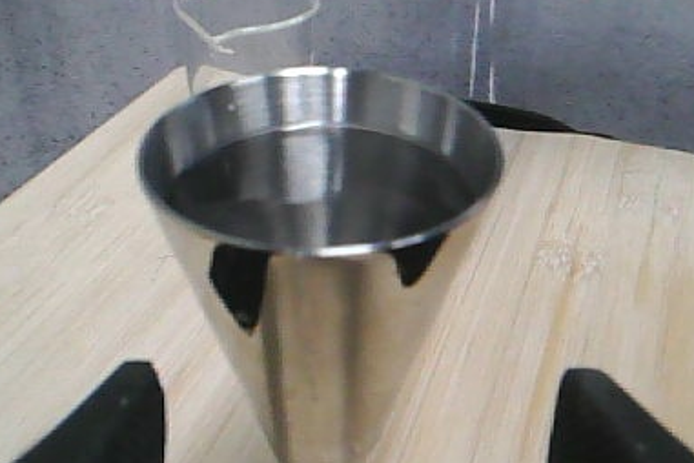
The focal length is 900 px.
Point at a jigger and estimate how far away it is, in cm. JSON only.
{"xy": [319, 194], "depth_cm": 13.6}
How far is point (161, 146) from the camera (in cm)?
12.1
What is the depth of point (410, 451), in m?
0.220
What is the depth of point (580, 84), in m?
0.436
